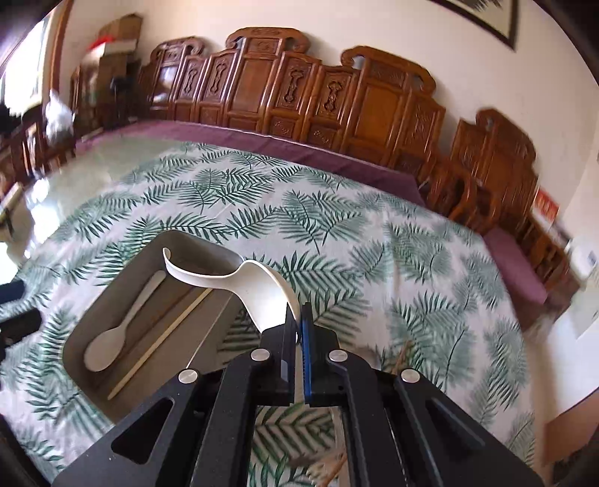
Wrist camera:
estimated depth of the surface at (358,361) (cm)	7.5
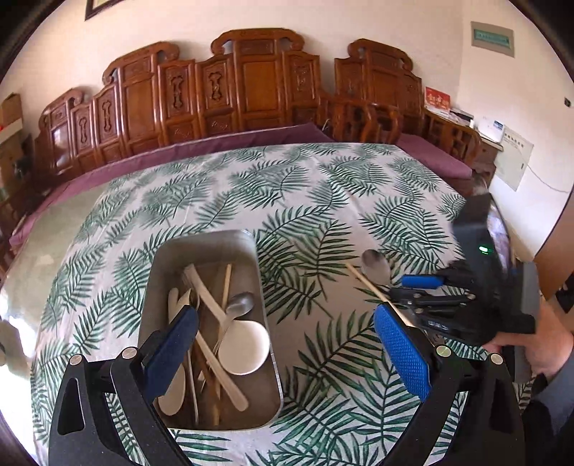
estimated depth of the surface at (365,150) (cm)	60.8
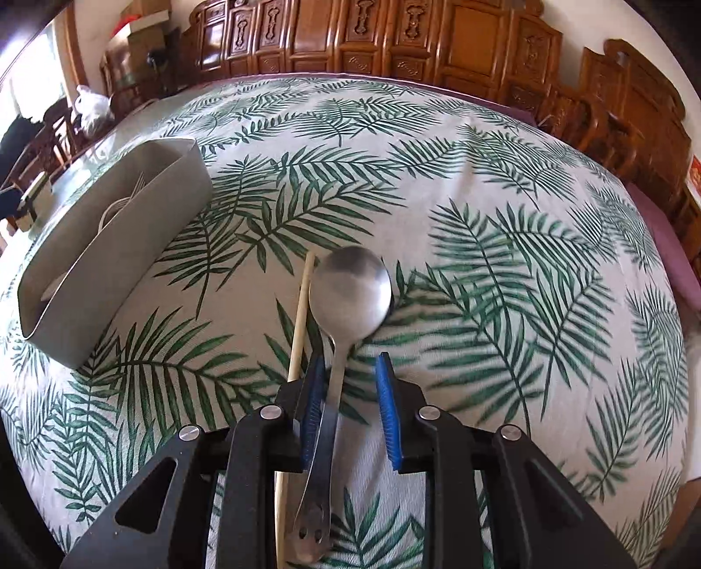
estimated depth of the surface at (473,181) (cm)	21.7
